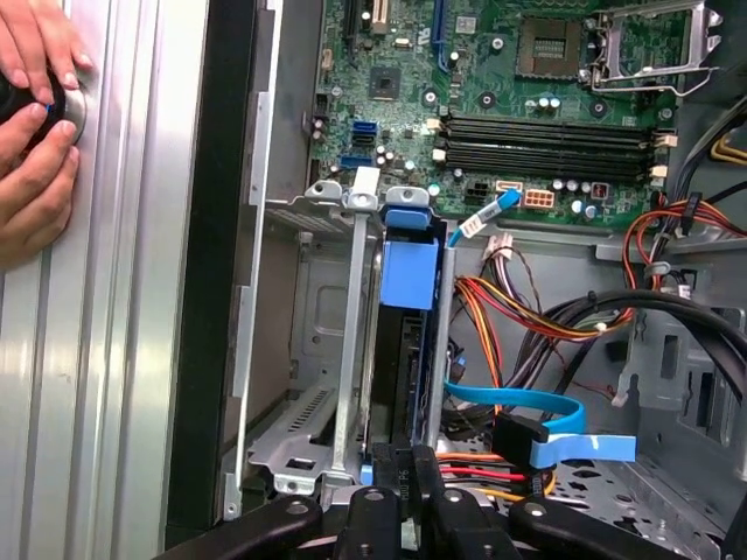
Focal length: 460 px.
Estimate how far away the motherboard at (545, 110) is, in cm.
31.3
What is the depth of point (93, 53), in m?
0.364
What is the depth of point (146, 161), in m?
0.363
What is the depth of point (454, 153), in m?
0.316
